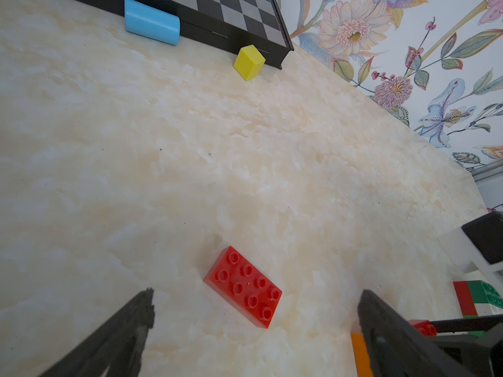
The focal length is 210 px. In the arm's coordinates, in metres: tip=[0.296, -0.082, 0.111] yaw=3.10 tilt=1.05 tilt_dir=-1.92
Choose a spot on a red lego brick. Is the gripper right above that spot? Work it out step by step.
Red lego brick: pixel (233, 278)
Going straight down, the gripper lands at: (198, 306)
Offset right in the picture ≈ 0.022 m
Offset up in the picture ≈ 0.019 m
Picture right, in the arm's axes = (cos(yaw), sin(yaw)) = (cos(3.10), sin(3.10)) = (-0.999, 0.042)
Picture up, in the arm's axes = (-sin(yaw), cos(yaw)) = (-0.042, -0.999)
Move = offset right · picture right + offset up · picture up = 0.022 · (-0.999, 0.042) + 0.019 · (-0.042, -0.999) = (-0.023, -0.018) m
Goal = tip + move = (0.296, -0.082) + (-0.023, -0.018) = (0.273, -0.100) m
Length of the move = √((-0.023)² + (-0.018)²) = 0.029 m
Lined up (within 0.02 m)? 0.029 ≥ 0.02, so no
